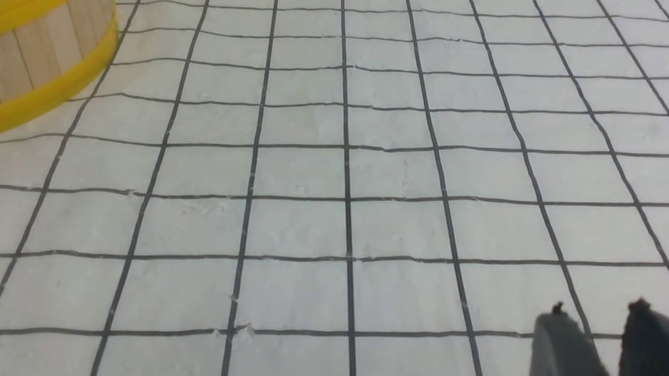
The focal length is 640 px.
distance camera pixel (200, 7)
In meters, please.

0.465 m

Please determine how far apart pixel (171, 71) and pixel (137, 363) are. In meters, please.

0.210 m

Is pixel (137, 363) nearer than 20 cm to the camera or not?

nope

